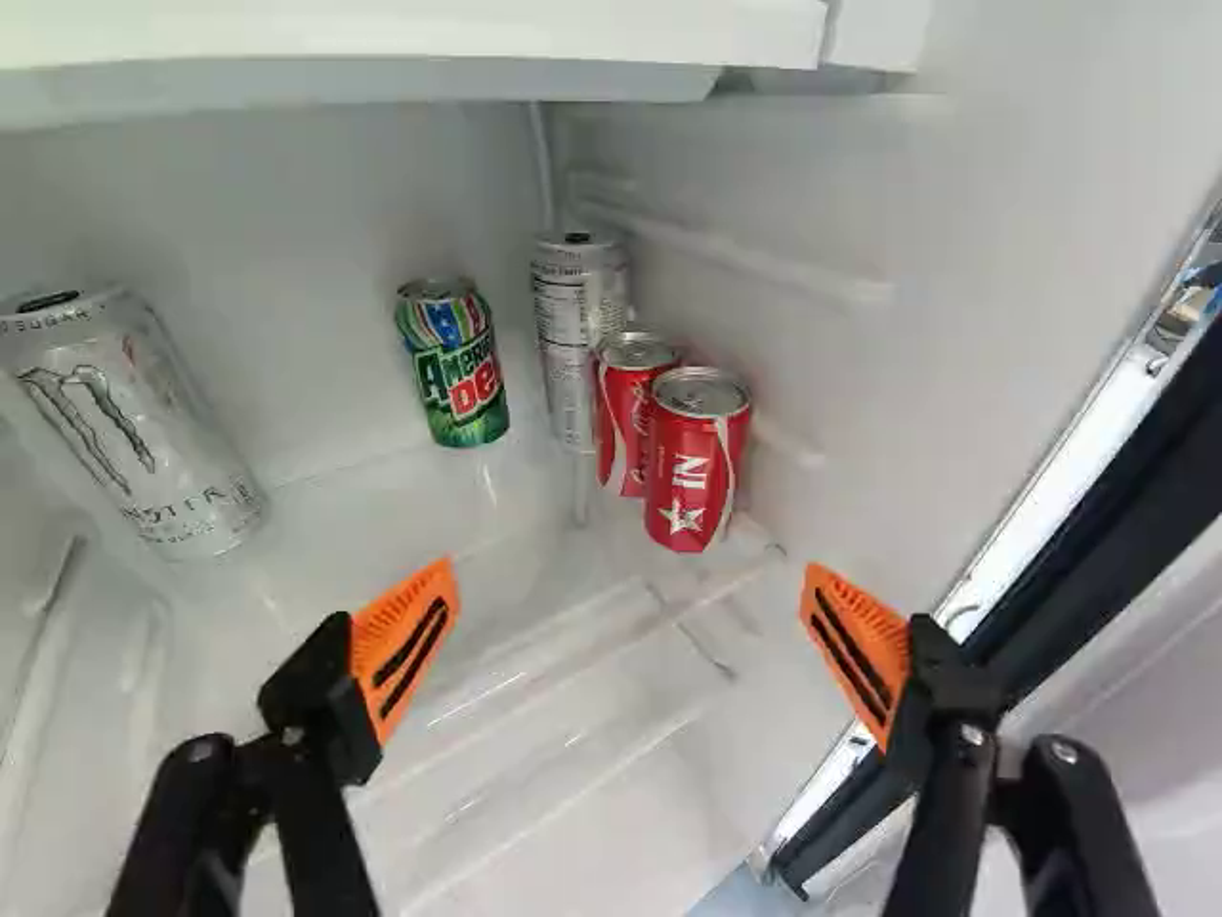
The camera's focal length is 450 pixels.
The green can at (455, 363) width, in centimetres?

I'd put it at 6.1 centimetres.

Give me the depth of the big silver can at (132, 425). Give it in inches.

Around 8.8 inches.

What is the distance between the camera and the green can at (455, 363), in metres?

I'd say 0.322 metres.

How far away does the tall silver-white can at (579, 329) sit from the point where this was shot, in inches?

Roughly 11.9 inches from the viewpoint.

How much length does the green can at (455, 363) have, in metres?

I'd say 0.126 metres.

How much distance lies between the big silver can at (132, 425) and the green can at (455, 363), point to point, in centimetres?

Approximately 17.1 centimetres.

